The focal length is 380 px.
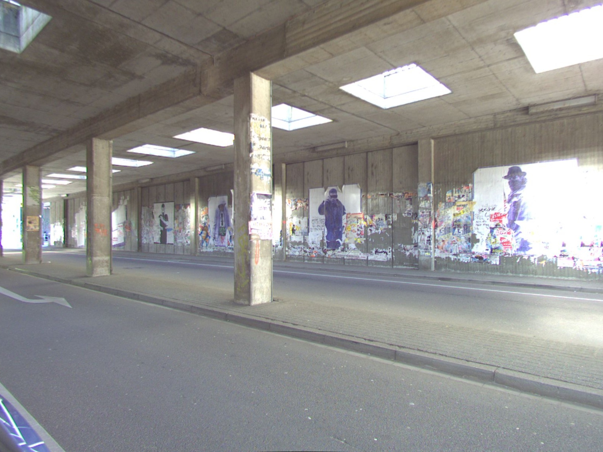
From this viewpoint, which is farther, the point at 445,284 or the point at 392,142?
the point at 392,142

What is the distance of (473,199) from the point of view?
1211 centimetres

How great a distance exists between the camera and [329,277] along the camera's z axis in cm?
1215

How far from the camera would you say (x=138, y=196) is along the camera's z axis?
2676cm

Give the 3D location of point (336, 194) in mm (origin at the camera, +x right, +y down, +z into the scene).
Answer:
(1460, -1301, 15740)

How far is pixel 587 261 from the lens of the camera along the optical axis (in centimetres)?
1020

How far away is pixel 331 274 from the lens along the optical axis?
13423 millimetres

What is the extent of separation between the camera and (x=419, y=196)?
43.1 ft

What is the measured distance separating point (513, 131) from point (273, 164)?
330 inches

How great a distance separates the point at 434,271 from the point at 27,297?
457 inches

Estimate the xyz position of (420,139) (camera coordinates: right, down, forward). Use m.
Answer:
(4.16, -2.91, 13.06)

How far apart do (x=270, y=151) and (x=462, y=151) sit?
8.06 meters

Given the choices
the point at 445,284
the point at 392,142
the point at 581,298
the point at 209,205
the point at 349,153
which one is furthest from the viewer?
the point at 209,205

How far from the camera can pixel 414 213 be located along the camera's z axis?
530 inches

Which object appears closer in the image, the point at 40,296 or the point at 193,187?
the point at 40,296

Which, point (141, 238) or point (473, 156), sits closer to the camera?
point (473, 156)

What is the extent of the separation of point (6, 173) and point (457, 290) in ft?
66.8

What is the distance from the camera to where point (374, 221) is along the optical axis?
14566mm

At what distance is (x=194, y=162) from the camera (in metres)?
19.3

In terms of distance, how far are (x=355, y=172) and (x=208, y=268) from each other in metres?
7.26

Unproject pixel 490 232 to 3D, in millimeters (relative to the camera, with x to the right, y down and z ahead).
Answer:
(5947, 212, 11798)

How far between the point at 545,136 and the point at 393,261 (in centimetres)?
616

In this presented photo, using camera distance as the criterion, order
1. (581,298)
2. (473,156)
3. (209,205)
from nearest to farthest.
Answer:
(581,298) → (473,156) → (209,205)
